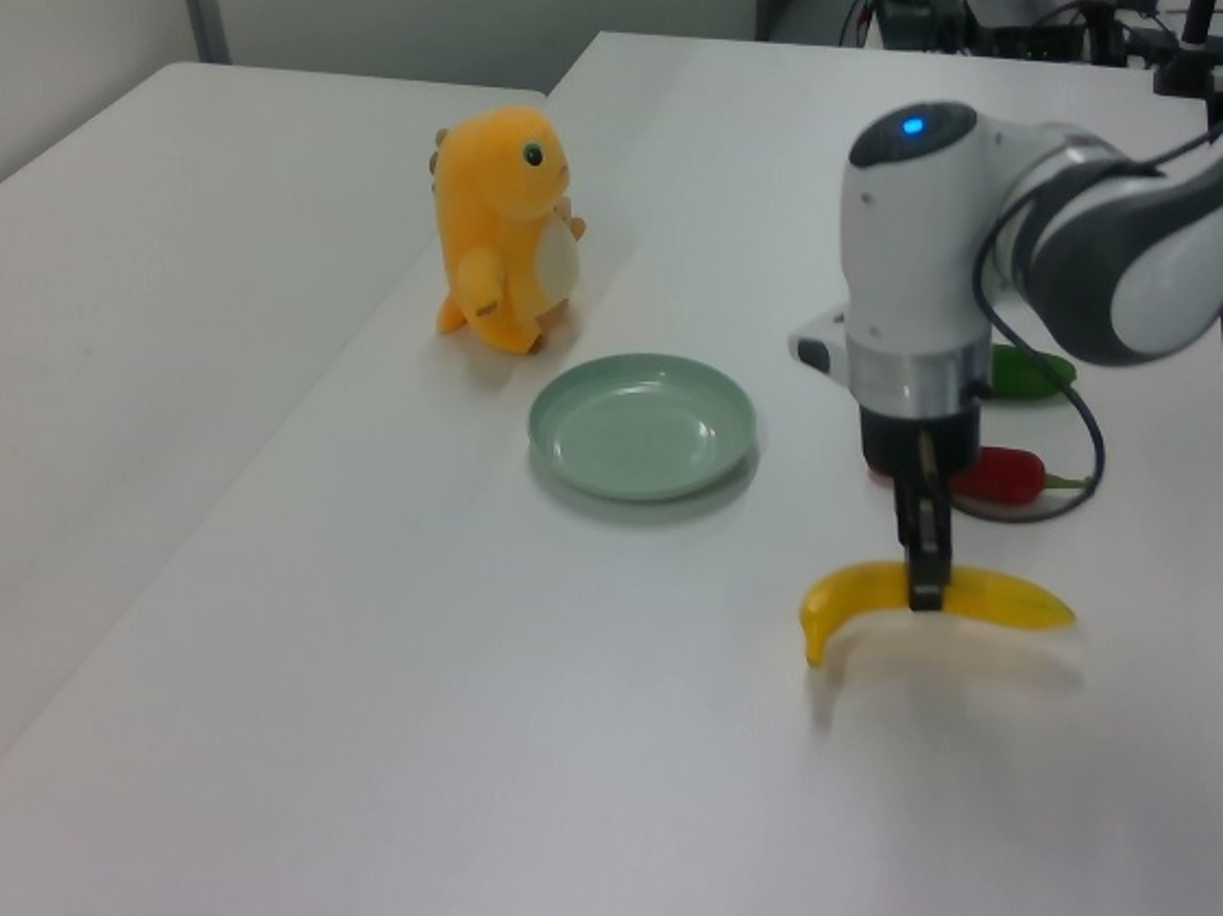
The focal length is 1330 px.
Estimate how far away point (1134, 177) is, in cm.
71.9
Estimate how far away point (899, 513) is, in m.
0.885
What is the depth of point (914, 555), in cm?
84.7
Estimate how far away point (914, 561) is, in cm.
84.9
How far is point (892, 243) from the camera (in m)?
0.753
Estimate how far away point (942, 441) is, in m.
0.828
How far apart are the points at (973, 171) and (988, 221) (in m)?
0.038
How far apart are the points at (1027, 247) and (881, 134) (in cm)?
10.3
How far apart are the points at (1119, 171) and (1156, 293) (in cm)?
8.4
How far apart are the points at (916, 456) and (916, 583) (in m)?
0.097
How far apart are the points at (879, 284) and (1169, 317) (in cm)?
15.5
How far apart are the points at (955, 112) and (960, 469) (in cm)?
23.1
